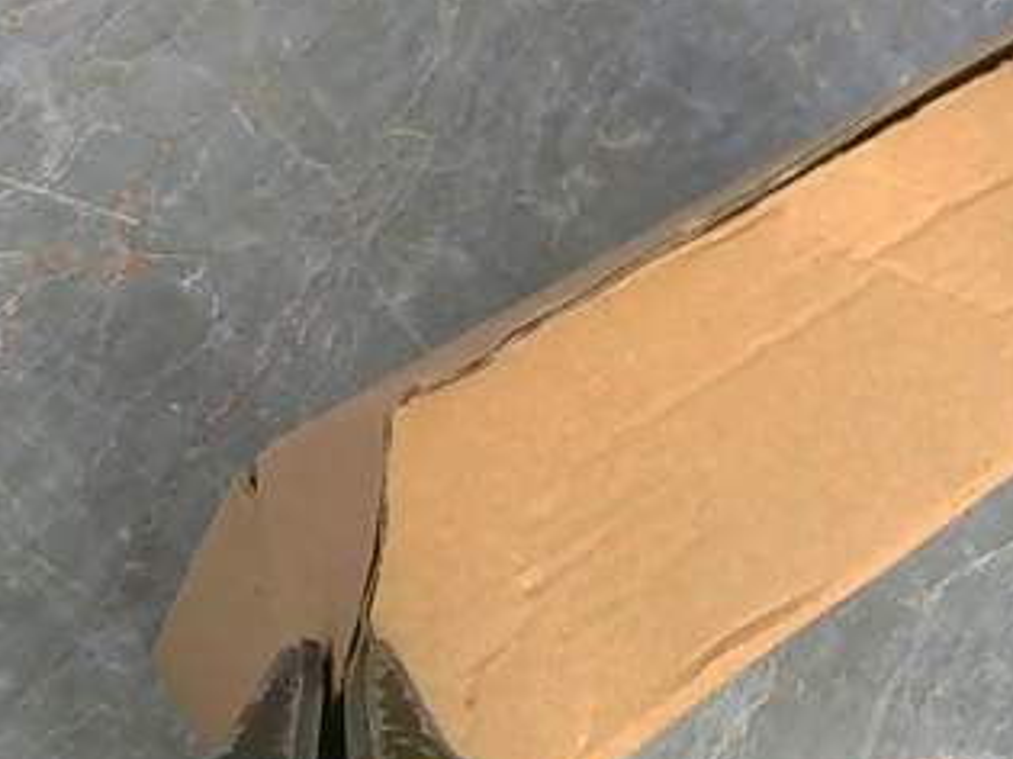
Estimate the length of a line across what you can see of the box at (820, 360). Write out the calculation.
Physical span ≈ 6.3 cm
Endpoints: (726, 195), (923, 538)
Span in pixels = √((923 - 726)² + (538 - 195)²) = 396 px
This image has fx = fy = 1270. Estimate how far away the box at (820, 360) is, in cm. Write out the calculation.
Distance = focal length · physical span / span in pixels = 1270 · 6.3 / 396 = 20.2 cm
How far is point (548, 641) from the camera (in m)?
0.177
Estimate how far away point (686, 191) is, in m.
0.416
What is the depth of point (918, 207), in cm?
20.9
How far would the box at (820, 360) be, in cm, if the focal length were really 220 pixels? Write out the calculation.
Distance = focal length · physical span / span in pixels = 220 · 6.3 / 396 = 3.5 cm
